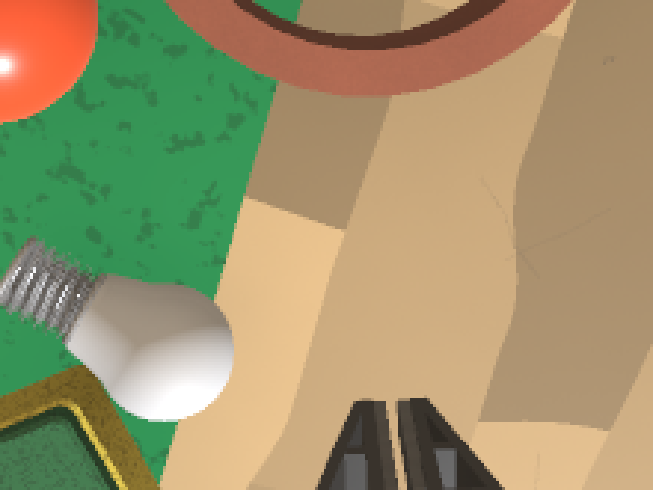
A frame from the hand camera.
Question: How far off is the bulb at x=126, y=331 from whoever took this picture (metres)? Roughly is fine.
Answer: 0.18 metres.

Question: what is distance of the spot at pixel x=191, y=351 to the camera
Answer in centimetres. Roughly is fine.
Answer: 18 centimetres.

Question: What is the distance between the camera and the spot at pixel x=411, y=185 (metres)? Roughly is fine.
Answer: 0.19 metres.

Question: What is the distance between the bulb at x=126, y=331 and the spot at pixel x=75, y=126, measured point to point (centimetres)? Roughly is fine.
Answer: 4 centimetres.

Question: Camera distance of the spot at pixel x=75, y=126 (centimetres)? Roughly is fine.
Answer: 19 centimetres.

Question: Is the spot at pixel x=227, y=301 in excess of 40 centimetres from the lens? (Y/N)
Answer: N.

